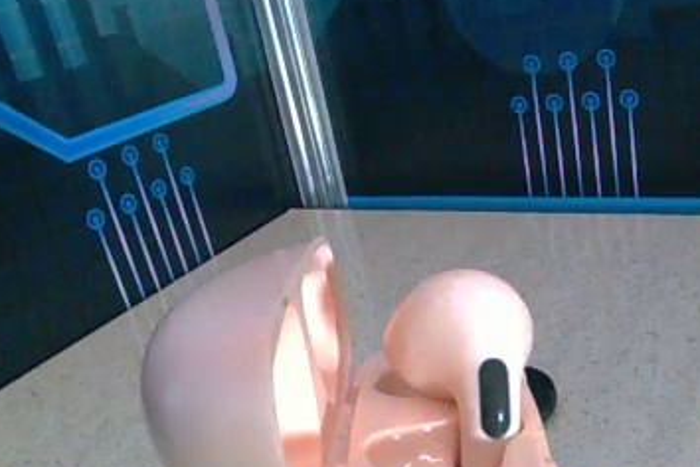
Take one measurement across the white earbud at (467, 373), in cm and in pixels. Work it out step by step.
Real size ≈ 1.3 cm
Endpoints: (431, 396), (533, 332)
Size in the image = sqrt((533 - 431)^2 + (396 - 332)^2) = 120 px
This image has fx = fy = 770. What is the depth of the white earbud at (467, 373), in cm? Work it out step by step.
Depth = focal length * real size / size in the image = 770 * 1.3 / 120 = 8.3 cm
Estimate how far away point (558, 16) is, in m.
0.708
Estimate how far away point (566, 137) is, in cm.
75.2
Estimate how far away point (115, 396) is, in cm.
54.0
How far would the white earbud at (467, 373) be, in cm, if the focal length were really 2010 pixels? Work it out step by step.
Depth = focal length * real size / size in the image = 2010 * 1.3 / 120 = 21.8 cm
